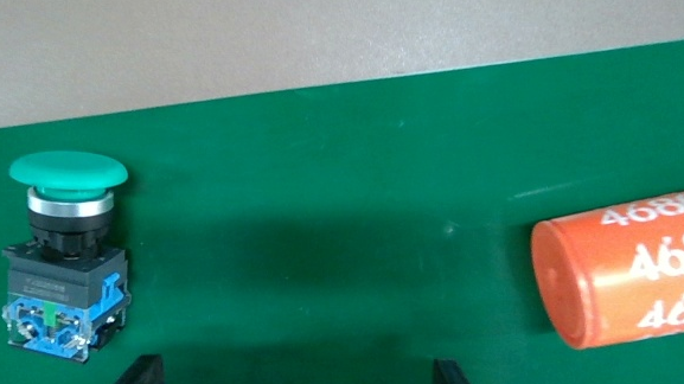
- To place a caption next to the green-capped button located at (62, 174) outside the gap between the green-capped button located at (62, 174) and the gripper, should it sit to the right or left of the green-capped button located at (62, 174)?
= left
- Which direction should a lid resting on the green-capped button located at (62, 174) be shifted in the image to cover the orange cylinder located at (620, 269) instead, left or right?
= right
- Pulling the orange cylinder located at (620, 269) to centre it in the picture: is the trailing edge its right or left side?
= right
